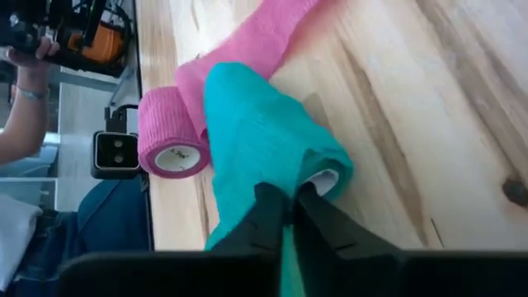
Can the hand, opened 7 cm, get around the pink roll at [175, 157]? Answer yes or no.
Yes.
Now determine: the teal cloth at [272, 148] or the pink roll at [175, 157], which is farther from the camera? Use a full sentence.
When the teal cloth at [272, 148] and the pink roll at [175, 157] are compared by camera distance, the farther is the pink roll.
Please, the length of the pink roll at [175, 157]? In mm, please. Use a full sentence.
Physically, the pink roll at [175, 157] is about 61 mm in length.
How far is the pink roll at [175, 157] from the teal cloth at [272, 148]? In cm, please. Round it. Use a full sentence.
The 3D distance between the pink roll at [175, 157] and the teal cloth at [272, 148] comes to 9 cm.
